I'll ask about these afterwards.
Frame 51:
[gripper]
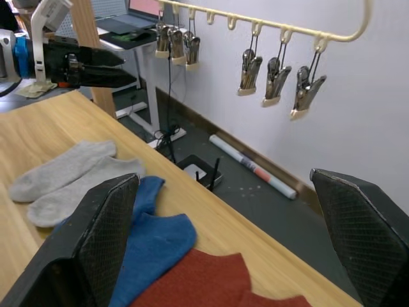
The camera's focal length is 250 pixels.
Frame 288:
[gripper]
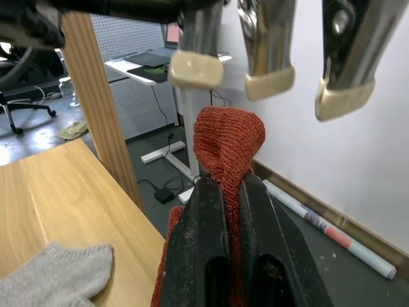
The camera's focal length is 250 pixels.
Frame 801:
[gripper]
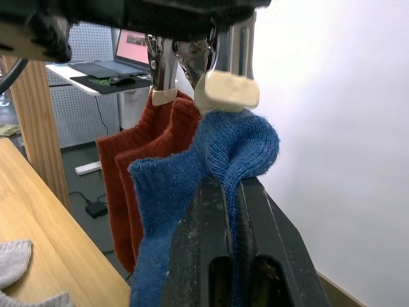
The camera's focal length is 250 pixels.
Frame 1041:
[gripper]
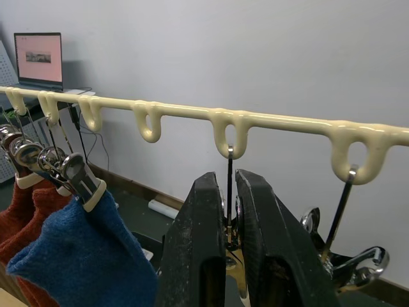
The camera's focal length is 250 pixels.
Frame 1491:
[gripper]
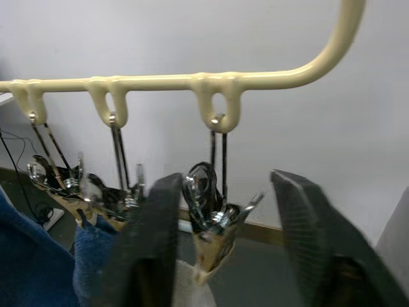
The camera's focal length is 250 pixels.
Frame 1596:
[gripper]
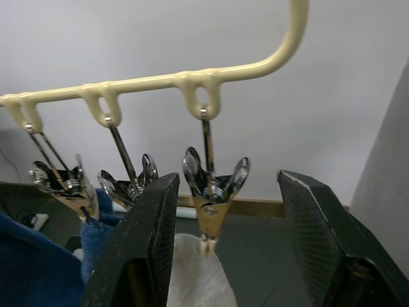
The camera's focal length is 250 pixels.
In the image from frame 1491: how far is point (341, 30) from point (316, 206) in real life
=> Somewhere around 3.1 inches.
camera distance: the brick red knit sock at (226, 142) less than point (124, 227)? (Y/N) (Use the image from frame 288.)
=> Y
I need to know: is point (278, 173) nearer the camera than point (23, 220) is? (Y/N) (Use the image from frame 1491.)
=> Y
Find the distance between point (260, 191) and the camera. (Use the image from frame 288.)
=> 3.0 inches from the camera.
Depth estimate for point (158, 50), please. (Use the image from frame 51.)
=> Maybe 14.5 inches.
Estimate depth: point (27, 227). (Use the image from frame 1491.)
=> I'd say 7.8 inches.
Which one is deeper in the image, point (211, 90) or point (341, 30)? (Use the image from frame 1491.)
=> That would be point (211, 90).
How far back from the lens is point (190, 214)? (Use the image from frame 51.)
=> Estimated at 15.2 inches.
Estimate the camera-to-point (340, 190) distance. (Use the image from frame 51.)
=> About 3.3 inches.
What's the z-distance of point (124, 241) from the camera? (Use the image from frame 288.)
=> Estimated at 10.7 inches.
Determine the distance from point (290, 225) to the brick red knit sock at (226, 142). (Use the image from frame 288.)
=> Around 1.5 inches, point to point.
